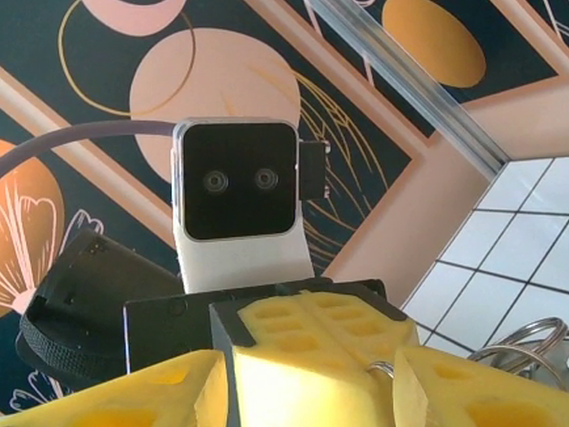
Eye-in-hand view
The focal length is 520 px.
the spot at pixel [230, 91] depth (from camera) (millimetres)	767
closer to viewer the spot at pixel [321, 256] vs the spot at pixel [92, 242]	spot at pixel [92, 242]
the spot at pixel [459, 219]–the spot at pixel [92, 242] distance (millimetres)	718
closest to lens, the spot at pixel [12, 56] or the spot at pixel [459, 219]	spot at pixel [12, 56]
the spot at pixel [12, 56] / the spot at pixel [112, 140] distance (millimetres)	169
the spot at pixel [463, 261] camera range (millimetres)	724
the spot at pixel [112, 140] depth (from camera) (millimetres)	729
